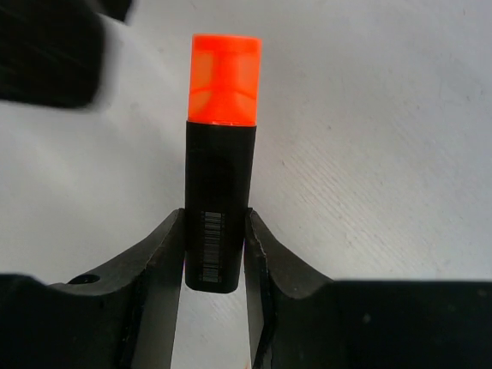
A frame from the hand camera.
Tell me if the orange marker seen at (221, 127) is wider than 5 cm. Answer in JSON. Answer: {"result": false}
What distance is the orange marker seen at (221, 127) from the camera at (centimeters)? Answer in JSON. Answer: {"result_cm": 12.6}
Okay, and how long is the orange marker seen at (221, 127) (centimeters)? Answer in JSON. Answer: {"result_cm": 10.3}
